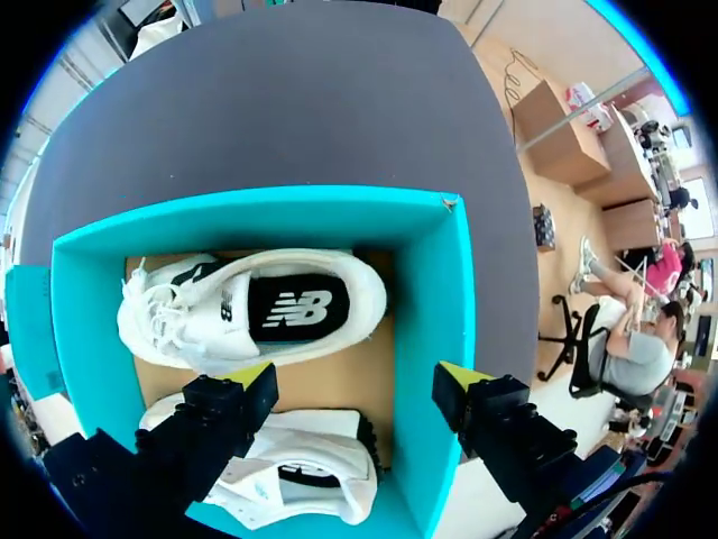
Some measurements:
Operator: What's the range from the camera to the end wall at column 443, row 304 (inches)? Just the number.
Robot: 5
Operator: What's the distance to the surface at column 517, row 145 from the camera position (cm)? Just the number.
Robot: 118
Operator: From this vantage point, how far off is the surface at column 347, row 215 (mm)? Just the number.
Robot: 135
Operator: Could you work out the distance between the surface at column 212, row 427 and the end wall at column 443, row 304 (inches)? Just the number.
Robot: 5
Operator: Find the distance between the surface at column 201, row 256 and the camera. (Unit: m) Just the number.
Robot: 0.20
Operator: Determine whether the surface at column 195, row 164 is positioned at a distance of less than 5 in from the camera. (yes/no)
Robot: No.
